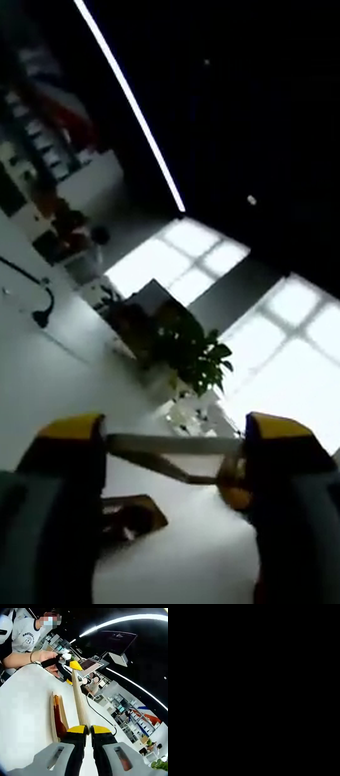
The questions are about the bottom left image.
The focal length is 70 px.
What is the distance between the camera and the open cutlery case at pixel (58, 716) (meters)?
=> 0.225 m
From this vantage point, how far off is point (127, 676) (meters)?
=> 3.968 m
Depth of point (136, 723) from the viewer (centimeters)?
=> 336.2 cm
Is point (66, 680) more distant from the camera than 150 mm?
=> yes
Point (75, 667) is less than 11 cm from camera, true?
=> no
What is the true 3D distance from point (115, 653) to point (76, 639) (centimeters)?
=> 518.4 cm
